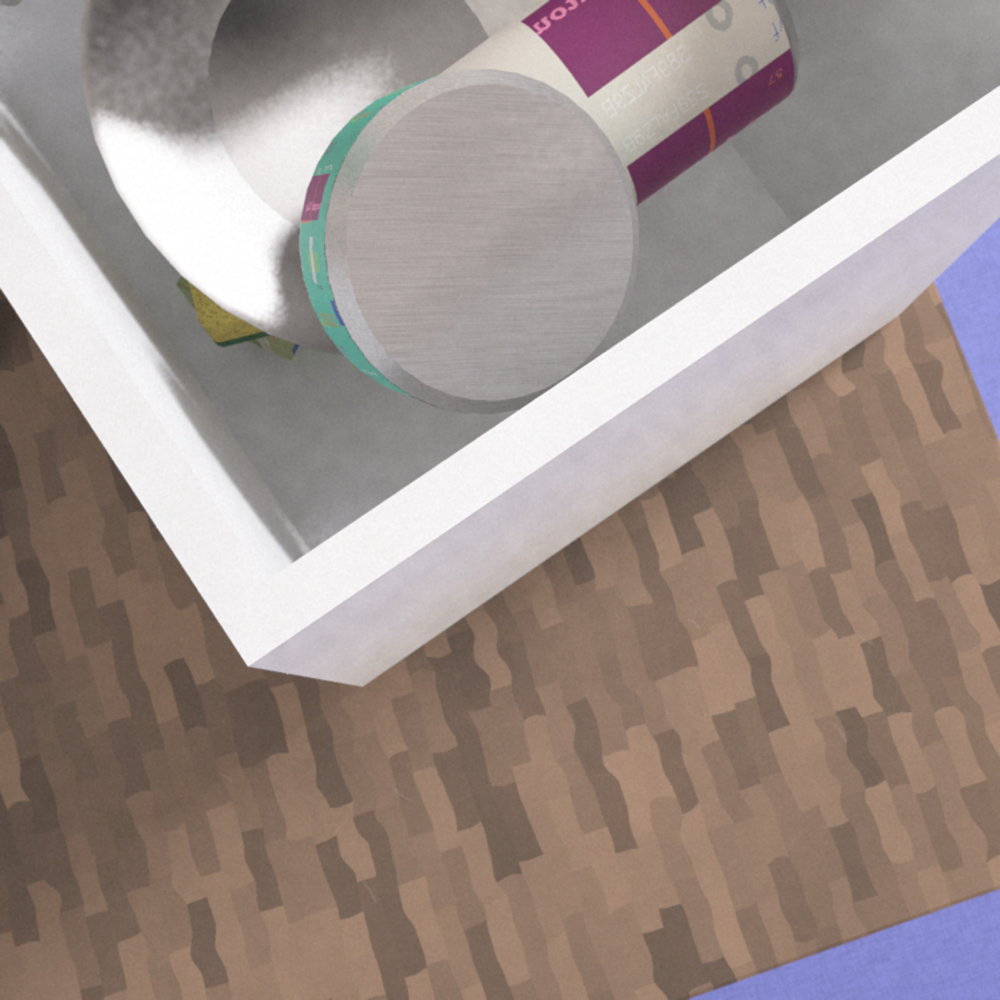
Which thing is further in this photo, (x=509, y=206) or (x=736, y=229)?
(x=736, y=229)

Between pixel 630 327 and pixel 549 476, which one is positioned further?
pixel 630 327

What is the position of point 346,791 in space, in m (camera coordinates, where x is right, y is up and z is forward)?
(-0.058, -0.110, 0.456)

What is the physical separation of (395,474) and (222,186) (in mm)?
138

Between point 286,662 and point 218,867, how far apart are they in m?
0.210

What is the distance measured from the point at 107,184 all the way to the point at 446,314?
25.8cm

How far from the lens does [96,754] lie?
1.501ft

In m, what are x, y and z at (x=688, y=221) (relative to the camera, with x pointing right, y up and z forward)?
(0.077, 0.113, 0.492)

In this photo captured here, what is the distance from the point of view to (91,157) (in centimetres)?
49.5

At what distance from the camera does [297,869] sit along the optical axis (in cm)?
45.1

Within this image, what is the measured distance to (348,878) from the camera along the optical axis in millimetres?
450

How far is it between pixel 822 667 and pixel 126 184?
0.992ft

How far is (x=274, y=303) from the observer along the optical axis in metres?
0.375

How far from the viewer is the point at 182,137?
0.372 meters

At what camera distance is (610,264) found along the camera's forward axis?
313 millimetres

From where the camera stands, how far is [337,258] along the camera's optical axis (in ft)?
0.944

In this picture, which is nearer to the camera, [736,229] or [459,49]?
[459,49]

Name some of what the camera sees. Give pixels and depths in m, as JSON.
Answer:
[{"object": "can", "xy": [470, 240], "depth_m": 0.297}]
